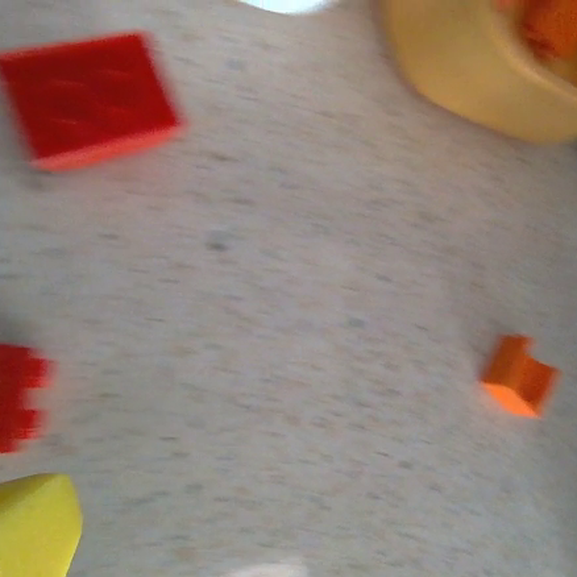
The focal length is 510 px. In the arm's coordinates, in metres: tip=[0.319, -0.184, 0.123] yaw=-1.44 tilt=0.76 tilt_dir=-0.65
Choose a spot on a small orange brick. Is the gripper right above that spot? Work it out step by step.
Small orange brick: pixel (519, 376)
Where the gripper would land: (160, 419)
Gap right in the image ≈ 0.177 m
Gap up in the image ≈ 0.011 m
Image right, in the arm's axes = (cos(yaw), sin(yaw)) = (cos(-1.44), sin(-1.44)) = (0.130, -0.991)
Image up, in the arm's axes = (-sin(yaw), cos(yaw)) = (0.991, 0.130)
Move = gap right * image right + gap up * image up = 0.177 * (0.130, -0.991) + 0.011 * (0.991, 0.130) = (0.034, -0.174) m
New position = tip + move = (0.319, -0.184) + (0.034, -0.174) = (0.353, -0.358) m
Length of the move = sqrt(0.034^2 + (-0.174)^2) = 0.177 m
Lined up (within 0.02 m)? 0.177 >= 0.02, so no
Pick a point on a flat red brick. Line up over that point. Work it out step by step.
Flat red brick: pixel (87, 99)
Where the gripper would land: (160, 419)
Gap right in the image ≈ -0.031 m
Gap up in the image ≈ 0.102 m
Image right, in the arm's axes = (cos(yaw), sin(yaw)) = (cos(-1.44), sin(-1.44)) = (0.130, -0.991)
Image up, in the arm's axes = (-sin(yaw), cos(yaw)) = (0.991, 0.130)
Move = gap right * image right + gap up * image up = -0.031 * (0.130, -0.991) + 0.102 * (0.991, 0.130) = (0.097, 0.044) m
New position = tip + move = (0.319, -0.184) + (0.097, 0.044) = (0.416, -0.140) m
Length of the move = sqrt(0.097^2 + 0.044^2) = 0.107 m
Lined up to begin with (within 0.02 m)? 0.107 >= 0.02, so no
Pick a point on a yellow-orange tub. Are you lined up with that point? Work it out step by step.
Yellow-orange tub: pixel (481, 92)
Where the gripper would land: (160, 419)
Gap right in the image ≈ 0.126 m
Gap up in the image ≈ 0.139 m
Image right, in the arm's axes = (cos(yaw), sin(yaw)) = (cos(-1.44), sin(-1.44)) = (0.130, -0.991)
Image up, in the arm's axes = (-sin(yaw), cos(yaw)) = (0.991, 0.130)
Move = gap right * image right + gap up * image up = 0.126 * (0.130, -0.991) + 0.139 * (0.991, 0.130) = (0.154, -0.107) m
New position = tip + move = (0.319, -0.184) + (0.154, -0.107) = (0.473, -0.291) m
Length of the move = sqrt(0.154^2 + (-0.107)^2) = 0.188 m
Lined up (within 0.02 m)? 0.188 >= 0.02, so no
